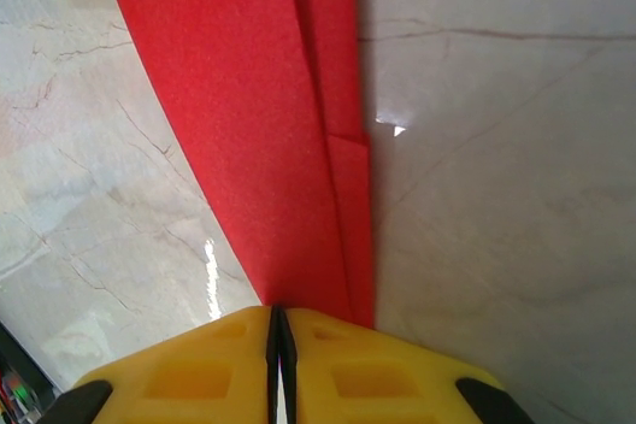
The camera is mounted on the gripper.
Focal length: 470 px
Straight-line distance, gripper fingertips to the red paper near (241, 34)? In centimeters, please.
approximately 6 cm
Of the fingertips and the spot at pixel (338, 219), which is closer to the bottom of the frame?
the fingertips
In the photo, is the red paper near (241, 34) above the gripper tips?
yes
